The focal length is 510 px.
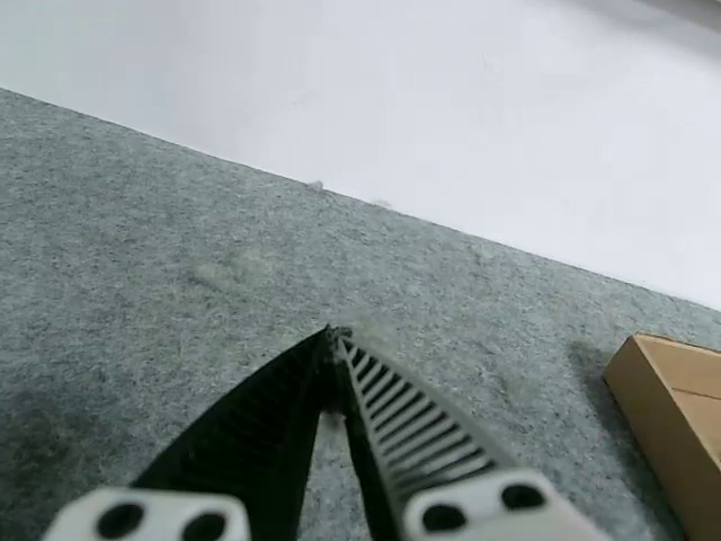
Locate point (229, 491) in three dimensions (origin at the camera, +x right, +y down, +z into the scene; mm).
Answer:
(-21, 35, 80)

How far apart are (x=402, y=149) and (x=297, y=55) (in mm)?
113

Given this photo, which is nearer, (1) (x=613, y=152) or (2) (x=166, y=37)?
(2) (x=166, y=37)

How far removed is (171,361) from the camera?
0.844ft

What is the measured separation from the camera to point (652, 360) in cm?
32.3

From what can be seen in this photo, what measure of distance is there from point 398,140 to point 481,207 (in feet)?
0.328

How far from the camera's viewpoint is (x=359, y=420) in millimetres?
97

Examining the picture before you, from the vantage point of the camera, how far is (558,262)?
485 millimetres

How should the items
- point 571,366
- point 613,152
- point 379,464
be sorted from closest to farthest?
point 379,464 < point 571,366 < point 613,152

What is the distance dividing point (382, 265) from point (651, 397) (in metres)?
0.196

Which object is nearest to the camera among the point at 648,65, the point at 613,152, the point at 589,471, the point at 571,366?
the point at 589,471

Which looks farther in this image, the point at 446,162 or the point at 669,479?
the point at 446,162

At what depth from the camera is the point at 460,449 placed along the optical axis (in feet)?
0.289

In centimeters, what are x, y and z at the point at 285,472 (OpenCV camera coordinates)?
(-1.3, 3.6, 9.0)

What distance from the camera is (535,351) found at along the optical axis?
0.361m

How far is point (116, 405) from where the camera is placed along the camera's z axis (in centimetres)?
22.9

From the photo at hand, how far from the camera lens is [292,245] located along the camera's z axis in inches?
14.70

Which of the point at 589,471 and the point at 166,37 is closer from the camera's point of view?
the point at 589,471

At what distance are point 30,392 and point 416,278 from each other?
0.833 feet

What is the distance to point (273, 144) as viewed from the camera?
44.0 centimetres

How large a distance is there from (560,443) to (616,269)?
258mm

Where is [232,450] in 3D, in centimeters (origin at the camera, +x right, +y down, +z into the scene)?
(-2.3, 3.2, 9.0)

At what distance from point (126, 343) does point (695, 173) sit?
458mm
